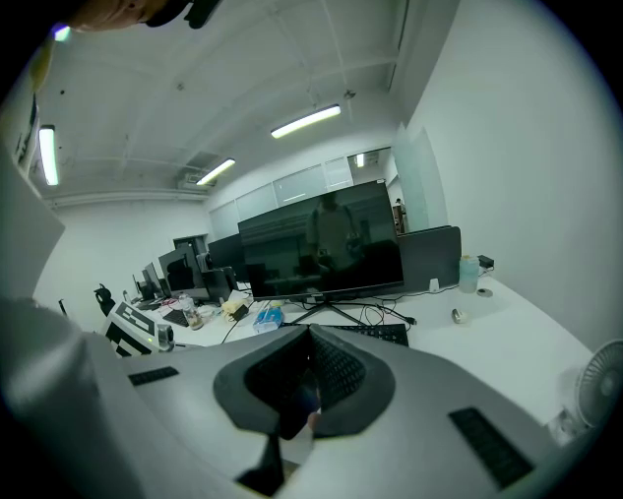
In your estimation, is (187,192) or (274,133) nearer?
(274,133)

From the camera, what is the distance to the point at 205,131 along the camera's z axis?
6.797 feet

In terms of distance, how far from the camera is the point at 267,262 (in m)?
0.586

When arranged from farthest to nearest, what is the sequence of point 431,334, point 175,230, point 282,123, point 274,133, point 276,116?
point 175,230 → point 282,123 → point 276,116 → point 274,133 → point 431,334

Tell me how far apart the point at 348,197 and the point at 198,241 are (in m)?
4.792

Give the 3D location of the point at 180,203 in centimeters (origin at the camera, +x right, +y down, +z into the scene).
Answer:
(-356.1, -128.6, 317.7)

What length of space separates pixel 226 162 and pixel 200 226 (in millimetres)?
2279

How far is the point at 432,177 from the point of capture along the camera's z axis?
5.374 ft

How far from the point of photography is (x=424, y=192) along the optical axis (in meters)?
1.734

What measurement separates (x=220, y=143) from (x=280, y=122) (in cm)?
143.2

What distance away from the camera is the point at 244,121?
2.303 metres

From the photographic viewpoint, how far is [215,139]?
2457 mm

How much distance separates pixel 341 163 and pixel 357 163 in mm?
409

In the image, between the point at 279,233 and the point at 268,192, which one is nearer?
the point at 279,233

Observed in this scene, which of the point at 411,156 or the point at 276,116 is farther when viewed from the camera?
the point at 276,116

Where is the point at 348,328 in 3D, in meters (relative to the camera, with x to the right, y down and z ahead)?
(0.118, 0.246, 0.424)

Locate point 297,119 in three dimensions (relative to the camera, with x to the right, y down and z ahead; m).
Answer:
(-0.213, -2.058, 1.916)

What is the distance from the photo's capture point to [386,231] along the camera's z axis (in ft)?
1.473

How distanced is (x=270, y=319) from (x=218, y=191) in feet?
14.018

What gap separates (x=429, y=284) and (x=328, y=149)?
118.70 inches

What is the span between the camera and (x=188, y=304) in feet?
1.992

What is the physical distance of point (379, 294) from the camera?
0.592m

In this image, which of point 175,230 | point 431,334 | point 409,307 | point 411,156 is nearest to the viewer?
point 431,334
